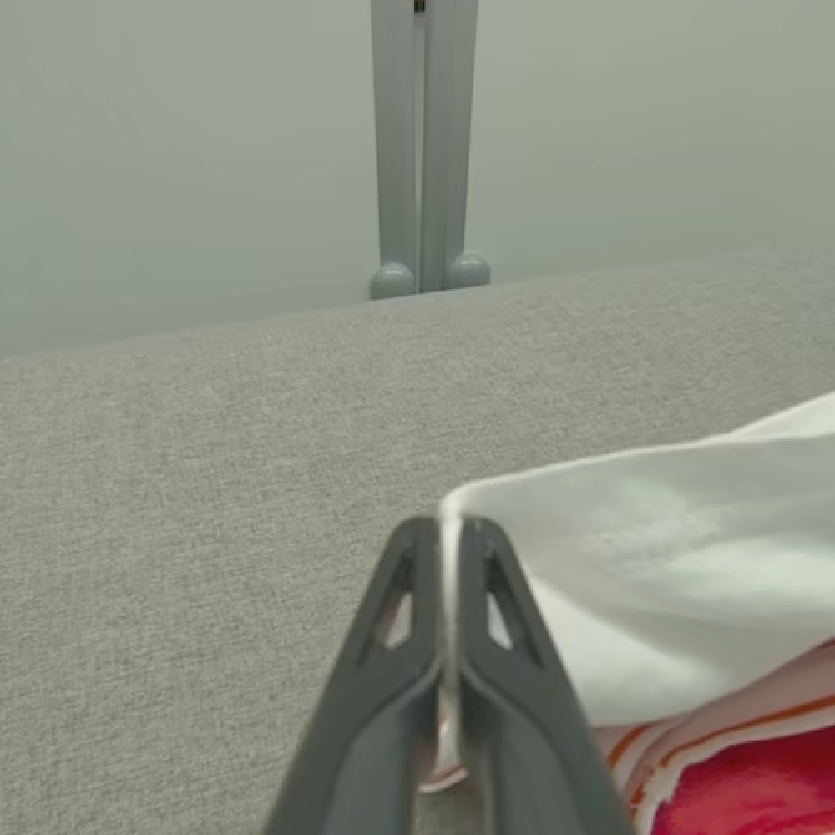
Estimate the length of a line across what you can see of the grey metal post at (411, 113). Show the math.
Real span ≈ 7.7 cm
Edge pixels: (375, 113), (472, 113)
Span in pixels = 472 - 375 = 97 px
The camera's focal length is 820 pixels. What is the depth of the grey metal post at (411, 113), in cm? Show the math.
Depth = focal length × real span / span in pixels = 820 × 7.7 / 97 = 65.1 cm
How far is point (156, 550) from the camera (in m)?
0.27
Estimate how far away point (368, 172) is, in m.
0.65
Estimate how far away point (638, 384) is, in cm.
33.8
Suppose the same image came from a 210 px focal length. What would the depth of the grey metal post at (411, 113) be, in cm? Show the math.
Depth = focal length × real span / span in pixels = 210 × 7.7 / 97 = 16.7 cm
